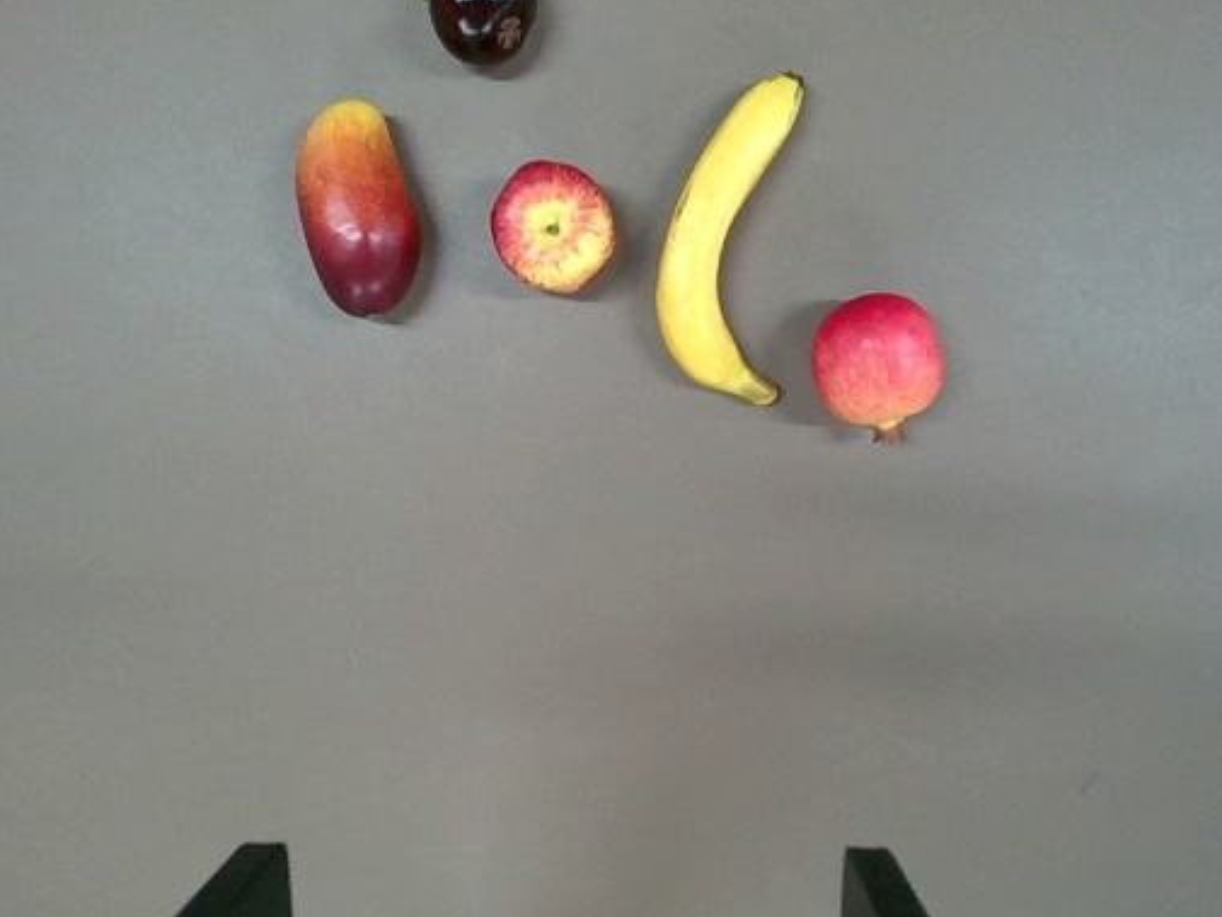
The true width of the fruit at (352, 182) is 6.4cm.
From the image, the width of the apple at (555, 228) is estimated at 7.1cm.
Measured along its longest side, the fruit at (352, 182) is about 11.8cm.
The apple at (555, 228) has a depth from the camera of 52.6cm.
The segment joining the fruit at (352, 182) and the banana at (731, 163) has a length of 21.7cm.
